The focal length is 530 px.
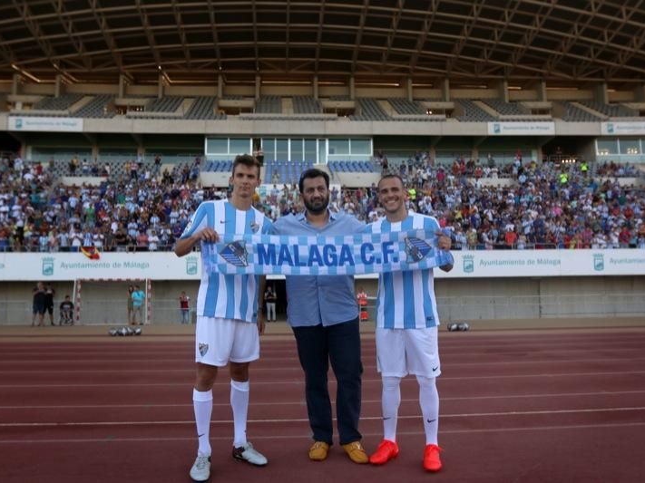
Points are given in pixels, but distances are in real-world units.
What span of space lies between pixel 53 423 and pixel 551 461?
16.9ft

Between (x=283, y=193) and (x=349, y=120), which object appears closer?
(x=283, y=193)

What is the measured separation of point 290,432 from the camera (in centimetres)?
546

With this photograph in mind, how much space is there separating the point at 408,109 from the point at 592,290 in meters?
19.1

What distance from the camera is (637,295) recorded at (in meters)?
24.2

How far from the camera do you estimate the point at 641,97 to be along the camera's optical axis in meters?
41.0

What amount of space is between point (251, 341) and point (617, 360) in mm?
9457

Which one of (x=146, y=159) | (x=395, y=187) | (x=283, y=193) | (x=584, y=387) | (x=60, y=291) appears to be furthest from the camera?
(x=146, y=159)

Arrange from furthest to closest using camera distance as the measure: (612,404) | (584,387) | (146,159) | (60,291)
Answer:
(146,159) > (60,291) > (584,387) > (612,404)

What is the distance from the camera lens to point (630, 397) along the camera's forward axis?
7163mm

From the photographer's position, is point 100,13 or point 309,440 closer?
point 309,440

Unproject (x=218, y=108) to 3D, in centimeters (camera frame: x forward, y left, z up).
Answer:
(3743, 740, 945)

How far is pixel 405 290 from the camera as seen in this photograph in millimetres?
4573

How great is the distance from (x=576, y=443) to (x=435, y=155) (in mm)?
33829

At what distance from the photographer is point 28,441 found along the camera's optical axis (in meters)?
5.17

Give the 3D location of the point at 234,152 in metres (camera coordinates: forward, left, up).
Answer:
(34.73, 5.79, 5.84)

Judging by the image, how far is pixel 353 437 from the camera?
4.56 m

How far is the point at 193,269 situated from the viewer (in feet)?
72.5

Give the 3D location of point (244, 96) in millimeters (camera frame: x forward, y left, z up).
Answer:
(39418, 5825, 10824)

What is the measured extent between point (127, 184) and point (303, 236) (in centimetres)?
2680

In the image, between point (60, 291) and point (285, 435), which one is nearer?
point (285, 435)

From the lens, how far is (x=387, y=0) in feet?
105

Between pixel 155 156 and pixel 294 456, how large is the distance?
108 feet
